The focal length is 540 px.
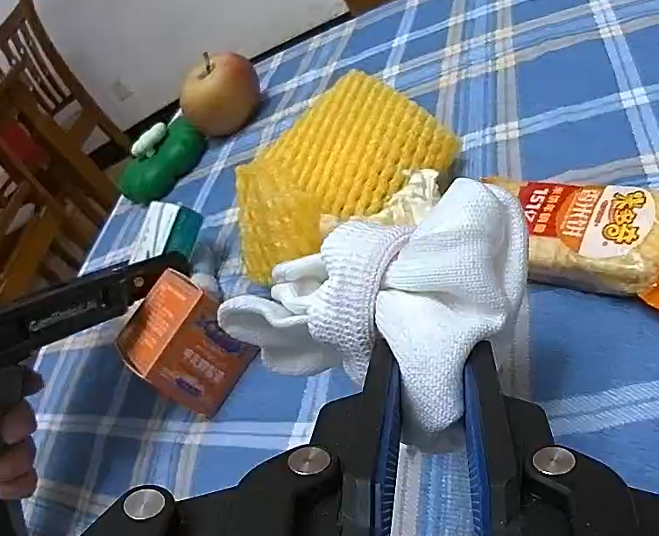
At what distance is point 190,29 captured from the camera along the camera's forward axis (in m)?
1.926

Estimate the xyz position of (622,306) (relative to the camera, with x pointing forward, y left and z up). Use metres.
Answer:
(0.166, -0.099, -0.015)

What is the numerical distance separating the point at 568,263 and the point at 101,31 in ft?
7.598

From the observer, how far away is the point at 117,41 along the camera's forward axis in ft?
6.629

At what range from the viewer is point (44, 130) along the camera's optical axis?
146.7cm

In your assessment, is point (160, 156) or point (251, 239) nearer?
point (251, 239)

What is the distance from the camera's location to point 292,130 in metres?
0.262

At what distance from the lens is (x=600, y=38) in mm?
258

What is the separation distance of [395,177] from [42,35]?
1.959 metres

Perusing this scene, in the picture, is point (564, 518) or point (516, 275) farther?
point (516, 275)

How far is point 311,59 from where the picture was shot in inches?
18.17

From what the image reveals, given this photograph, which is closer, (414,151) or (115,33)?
(414,151)

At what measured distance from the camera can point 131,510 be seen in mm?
72

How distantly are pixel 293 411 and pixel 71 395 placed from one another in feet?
0.665

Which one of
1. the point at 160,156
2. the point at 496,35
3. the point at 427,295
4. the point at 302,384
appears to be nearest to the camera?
the point at 427,295

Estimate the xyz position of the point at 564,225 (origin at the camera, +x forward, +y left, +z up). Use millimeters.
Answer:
(174, -81, 14)

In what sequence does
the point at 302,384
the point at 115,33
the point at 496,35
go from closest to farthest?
the point at 302,384 → the point at 496,35 → the point at 115,33

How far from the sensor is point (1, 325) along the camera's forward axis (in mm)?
195

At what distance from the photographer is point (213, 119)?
0.429 meters

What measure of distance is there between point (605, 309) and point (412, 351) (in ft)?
0.314

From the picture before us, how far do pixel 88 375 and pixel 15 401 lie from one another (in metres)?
0.133

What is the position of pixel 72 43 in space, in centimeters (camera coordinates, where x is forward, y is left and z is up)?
(205.4, 118.1, 92.9)

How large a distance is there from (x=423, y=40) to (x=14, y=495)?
0.389 metres
